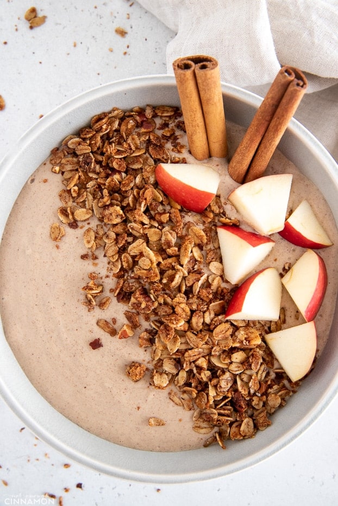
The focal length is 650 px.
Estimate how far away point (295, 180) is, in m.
0.322
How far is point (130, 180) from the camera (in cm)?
31.8
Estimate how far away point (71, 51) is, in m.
0.367
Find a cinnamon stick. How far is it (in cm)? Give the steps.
Position in the image: (268, 123)
Edge pixels: (237, 181), (298, 70)
Apparent size = √((298 − 237)² + (181 − 70)²) = 127 px
True size ≈ 5.8 cm
Distance from the camera = focal length × true size / apparent size = 650 × 5.8 / 127 = 29.7 cm
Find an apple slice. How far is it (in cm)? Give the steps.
Position in the image: (307, 283)
Edge pixels: (306, 321), (308, 249)
Apparent size = √((308 − 306)² + (321 − 249)²) = 72 px
True size ≈ 3.4 cm
Distance from the camera = focal length × true size / apparent size = 650 × 3.4 / 72 = 30.7 cm
